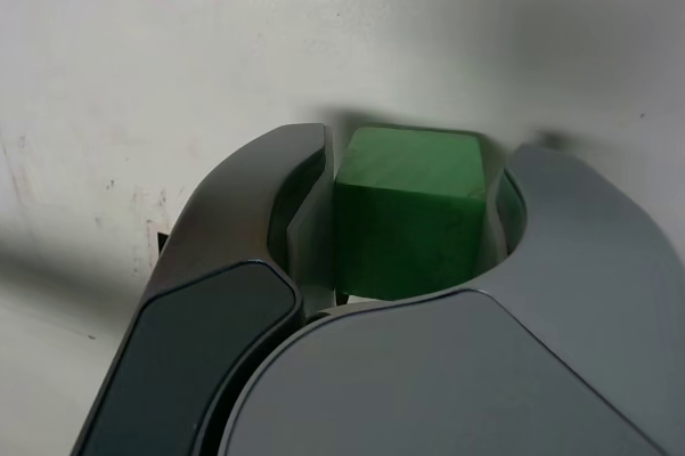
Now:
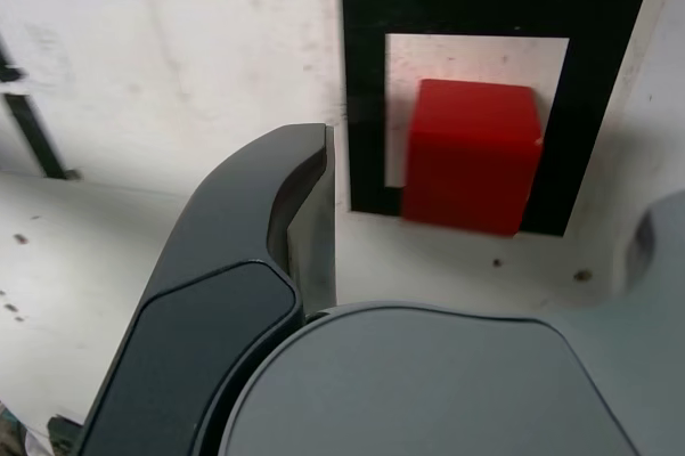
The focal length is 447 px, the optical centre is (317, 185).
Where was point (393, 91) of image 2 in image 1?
hidden
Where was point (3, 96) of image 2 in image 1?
out of view
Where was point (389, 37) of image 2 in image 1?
hidden
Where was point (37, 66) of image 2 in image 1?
out of view
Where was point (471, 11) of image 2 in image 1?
hidden
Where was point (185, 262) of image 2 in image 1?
on the gripper
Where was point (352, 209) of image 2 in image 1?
hidden
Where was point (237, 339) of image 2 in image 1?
on the gripper
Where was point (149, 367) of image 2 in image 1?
on the gripper
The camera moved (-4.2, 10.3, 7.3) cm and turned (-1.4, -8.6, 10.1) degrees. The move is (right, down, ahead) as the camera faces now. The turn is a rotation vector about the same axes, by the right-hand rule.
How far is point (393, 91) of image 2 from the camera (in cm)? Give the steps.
In image 1: hidden, so can't triangulate
Depth by eye ≈ 17.5 cm
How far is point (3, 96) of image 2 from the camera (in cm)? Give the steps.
In image 1: out of view, so can't triangulate
Depth by eye ≈ 23.6 cm
